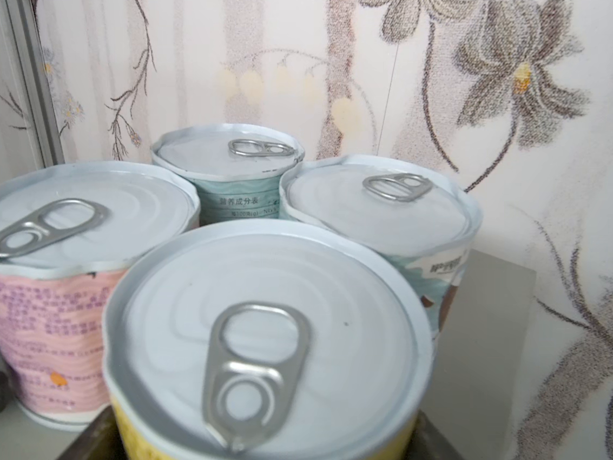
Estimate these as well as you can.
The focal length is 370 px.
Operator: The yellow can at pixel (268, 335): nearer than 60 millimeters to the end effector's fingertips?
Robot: yes
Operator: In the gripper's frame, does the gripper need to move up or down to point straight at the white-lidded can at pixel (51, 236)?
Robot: up
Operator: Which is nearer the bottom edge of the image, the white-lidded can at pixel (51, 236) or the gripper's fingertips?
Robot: the gripper's fingertips
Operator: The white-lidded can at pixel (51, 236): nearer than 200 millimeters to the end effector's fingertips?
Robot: yes
